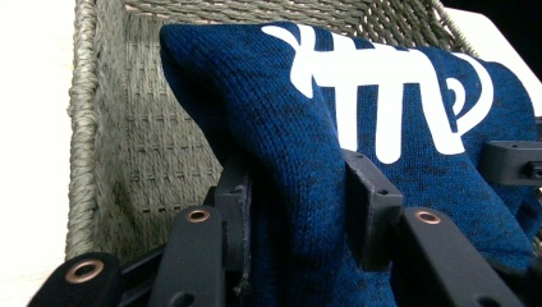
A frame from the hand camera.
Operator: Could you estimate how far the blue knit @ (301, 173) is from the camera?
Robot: 78 mm
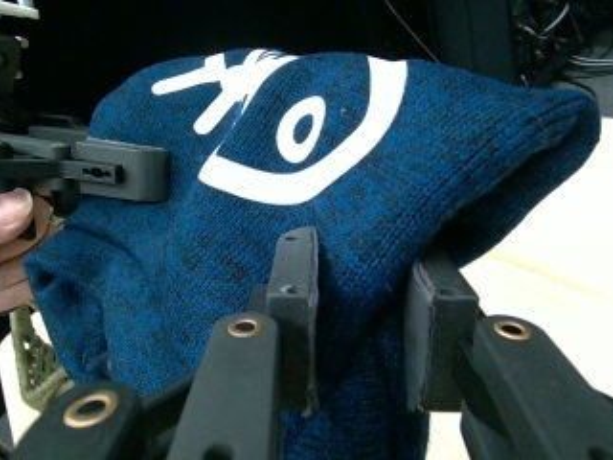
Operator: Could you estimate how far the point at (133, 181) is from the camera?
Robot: 195 mm
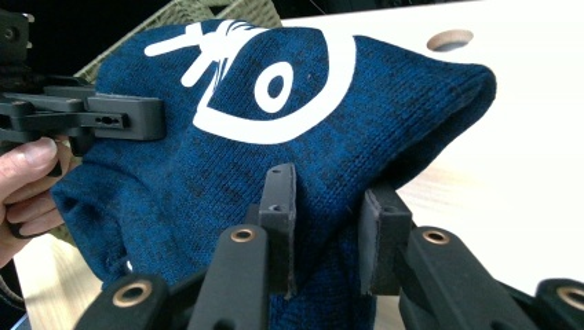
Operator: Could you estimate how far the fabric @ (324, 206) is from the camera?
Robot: 87 mm
